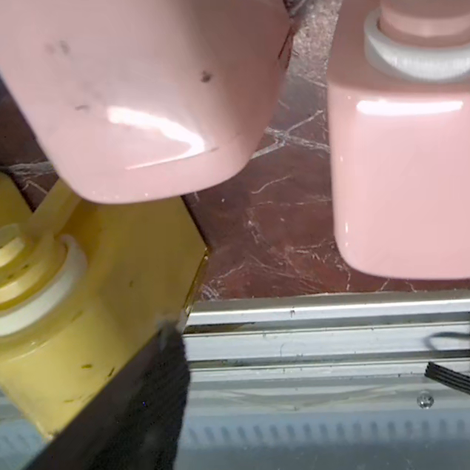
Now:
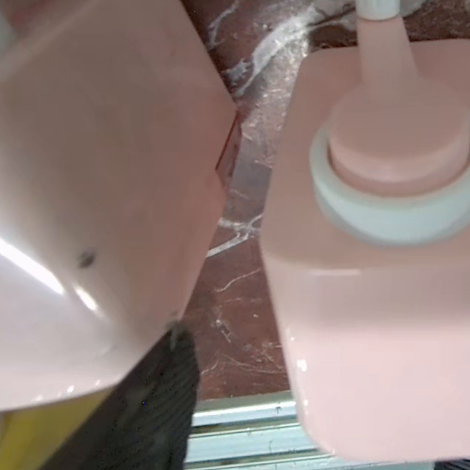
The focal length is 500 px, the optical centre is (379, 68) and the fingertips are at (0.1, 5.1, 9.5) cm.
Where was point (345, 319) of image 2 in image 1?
[383, 137]
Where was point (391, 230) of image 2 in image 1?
[423, 70]
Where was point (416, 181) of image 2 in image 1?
[443, 37]
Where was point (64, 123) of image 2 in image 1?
out of view
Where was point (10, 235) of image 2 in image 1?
[160, 48]
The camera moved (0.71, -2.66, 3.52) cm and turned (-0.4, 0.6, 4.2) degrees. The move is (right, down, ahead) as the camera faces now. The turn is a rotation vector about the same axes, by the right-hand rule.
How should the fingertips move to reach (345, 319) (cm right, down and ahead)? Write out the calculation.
In image 1: (383, 137)
Lens distortion: small
Without the rotation = (383, 137) rotated by (0.4, -0.6, -4.2) degrees = (383, 133)
Disparity in y = 133 - 319 = -186 px
Pixels from centre = 133 - 68 = 65 px
Depth = (focal length * move down - pixels from centre * move ahead) / disparity = (500 * (-2.66) - 65 * 3.52) / (-186) = (-1330 - 228.8) / (-186) = -1558.8 / (-186) = 8.4 cm
Right of the camera ~ -0.6 cm
Down from the camera ~ 3.9 cm
Offset = (right, down, depth) - fingertips = (-0.6, 3.9, 8.4) - (0.1, 5.1, 9.5) = (-0.7, -1.2, -1.1) cm
Is that point where the fingertips would close? maybe
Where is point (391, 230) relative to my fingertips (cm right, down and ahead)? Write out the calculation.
In image 1: (423, 70)
Lens distortion: small
Without the rotation = (423, 70) rotated by (0.4, -0.6, -4.2) degrees = (418, 63)
Disparity in y = 63 - 230 = -167 px
Pixels from centre = 63 - 68 = -5 px
Depth = (focal length * move down - pixels from centre * move ahead) / disparity = (500 * (-2.66) - (-5) * 3.52) / (-167) = (-1330 - (-17.6)) / (-167) = -1312.4 / (-167) = 7.9 cm
Right of the camera = (x - centre x) * depth / focal length = (391 - 379) * 7.9 / 500 = 0.2 cm
Down from the camera = (y - centre y) * depth / focal length = (230 - 68) * 7.9 / 500 = 2.6 cm
Offset = (right, down, depth) - fingertips = (0.2, 2.6, 7.9) - (0.1, 5.1, 9.5) = (0.1, -2.5, -1.6) cm
Is that point where the fingertips would close? no
